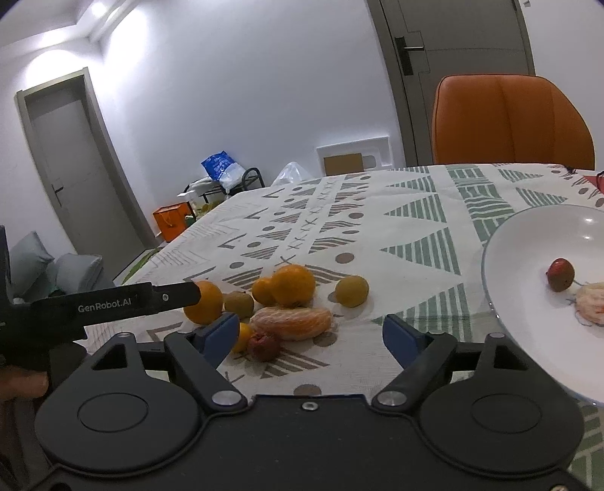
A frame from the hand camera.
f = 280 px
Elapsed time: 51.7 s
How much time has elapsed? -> 51.7 s
how much behind the small red fruit located at (263,346) is the orange chair located at (510,121) -> ~13.0 in
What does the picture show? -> It shows a gripper in front of assorted small fruits on a table, with a plate to the right and a room behind.
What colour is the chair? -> The chair is orange-brown.
How much further from the camera does point (207,87) appear to be than the yellow-green plum located at (352,290)? -> ~56.4 in
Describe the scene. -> A black gripper with blue fingertips faces a group of small fruits on a table covered with a patterned cloth. A white plate holding a small reddish fruit and part of a peeled piece of fruit is on the right. Behind the table are a chair, white walls and two grey doors.
